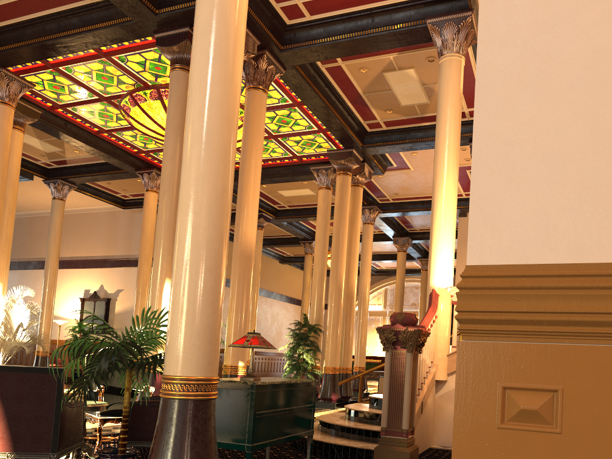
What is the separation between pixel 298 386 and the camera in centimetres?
491

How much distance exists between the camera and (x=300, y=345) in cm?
1187

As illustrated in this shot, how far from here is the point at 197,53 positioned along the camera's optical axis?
12.7 ft

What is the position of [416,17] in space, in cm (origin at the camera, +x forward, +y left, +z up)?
(811, -156, 298)

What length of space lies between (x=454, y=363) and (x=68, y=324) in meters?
17.2

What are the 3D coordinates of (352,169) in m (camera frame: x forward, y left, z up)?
(12.69, -1.06, 1.37)

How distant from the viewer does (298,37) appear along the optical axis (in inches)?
352

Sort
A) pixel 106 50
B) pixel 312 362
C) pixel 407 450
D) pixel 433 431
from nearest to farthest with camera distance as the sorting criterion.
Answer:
1. pixel 407 450
2. pixel 433 431
3. pixel 106 50
4. pixel 312 362

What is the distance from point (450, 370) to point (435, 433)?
0.86 m

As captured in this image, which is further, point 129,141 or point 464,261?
point 464,261

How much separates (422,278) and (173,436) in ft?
70.1

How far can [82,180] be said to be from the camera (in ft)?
53.6

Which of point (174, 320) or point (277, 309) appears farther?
point (277, 309)

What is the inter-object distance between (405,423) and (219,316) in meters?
2.55

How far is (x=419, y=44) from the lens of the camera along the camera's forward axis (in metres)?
8.50

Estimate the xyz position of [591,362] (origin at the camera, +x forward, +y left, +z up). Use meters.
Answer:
(1.19, -0.69, -0.31)

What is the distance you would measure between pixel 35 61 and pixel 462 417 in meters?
11.3

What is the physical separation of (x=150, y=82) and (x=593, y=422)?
1103cm

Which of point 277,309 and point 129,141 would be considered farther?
point 277,309

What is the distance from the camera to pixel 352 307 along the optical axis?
12562 mm

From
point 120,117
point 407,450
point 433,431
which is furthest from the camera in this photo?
point 120,117

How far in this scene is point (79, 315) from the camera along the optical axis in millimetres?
19964

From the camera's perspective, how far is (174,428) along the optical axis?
3.22 meters
